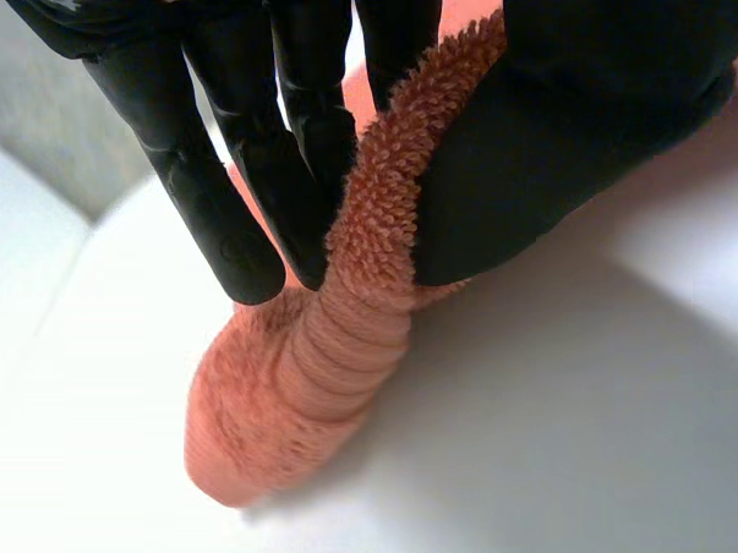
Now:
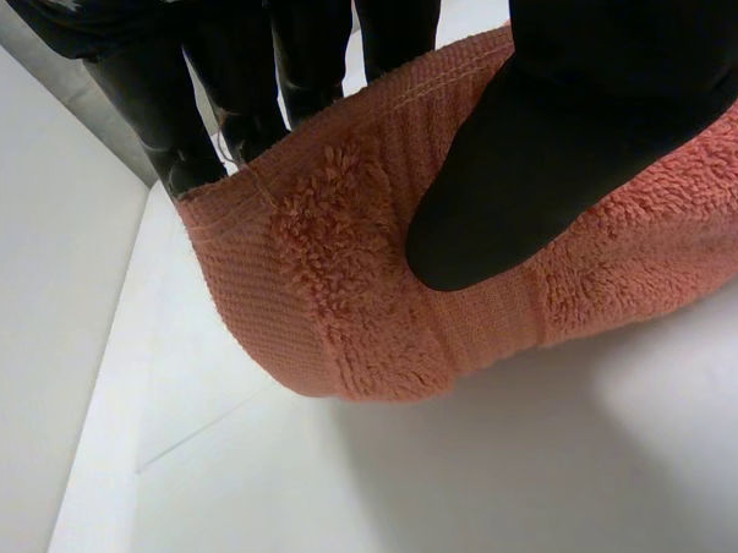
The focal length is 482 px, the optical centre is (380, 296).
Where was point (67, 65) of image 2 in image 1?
[2, 121]
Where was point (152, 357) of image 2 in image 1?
[37, 427]
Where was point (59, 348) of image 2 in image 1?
out of view
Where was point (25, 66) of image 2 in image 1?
out of view
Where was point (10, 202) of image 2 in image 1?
out of view
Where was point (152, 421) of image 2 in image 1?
[10, 508]
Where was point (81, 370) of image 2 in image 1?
out of view
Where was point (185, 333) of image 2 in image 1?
[75, 396]
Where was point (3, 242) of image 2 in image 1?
out of view
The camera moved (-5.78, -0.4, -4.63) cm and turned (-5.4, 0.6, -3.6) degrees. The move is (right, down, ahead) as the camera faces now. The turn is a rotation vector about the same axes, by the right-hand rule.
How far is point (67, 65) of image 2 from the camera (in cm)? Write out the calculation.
Match in image 1: (2, 121)
Lens distortion: small
Without the rotation = (2, 121) rotated by (5.4, -0.6, 3.6) degrees = (-9, 41)
Shift in x = -9 - 67 = -76 px
Pixels from centre = -9 - 380 = -389 px
Depth = (focal length · move right - pixels from centre · move ahead) / shift = (482 · (-5.78) - (-389) · (-4.63)) / (-76) = (-2785.96 - 1801.07) / (-76) = -4587.03 / (-76) = 60.4 cm
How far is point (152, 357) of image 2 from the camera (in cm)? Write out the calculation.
Match in image 1: (37, 427)
Lens distortion: small
Without the rotation = (37, 427) rotated by (5.4, -0.6, 3.6) degrees = (30, 359)
Shift in x = 30 - 152 = -122 px
Pixels from centre = 30 - 380 = -350 px
Depth = (focal length · move right - pixels from centre · move ahead) / shift = (482 · (-5.78) - (-350) · (-4.63)) / (-122) = (-2785.96 - 1620.5) / (-122) = -4406.46 / (-122) = 36.1 cm
